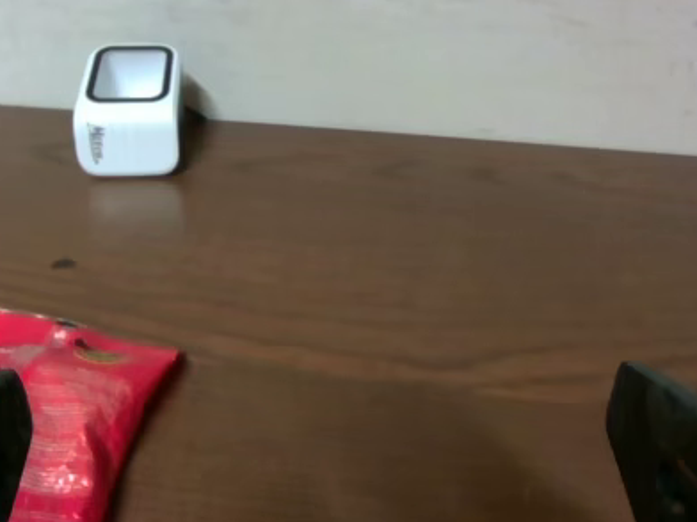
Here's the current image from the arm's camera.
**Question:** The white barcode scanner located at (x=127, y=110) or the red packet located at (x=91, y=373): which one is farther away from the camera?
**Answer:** the white barcode scanner

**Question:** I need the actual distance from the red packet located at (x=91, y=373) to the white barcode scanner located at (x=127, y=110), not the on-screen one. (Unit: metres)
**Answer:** ~0.266 m

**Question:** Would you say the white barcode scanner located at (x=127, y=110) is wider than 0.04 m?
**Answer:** yes

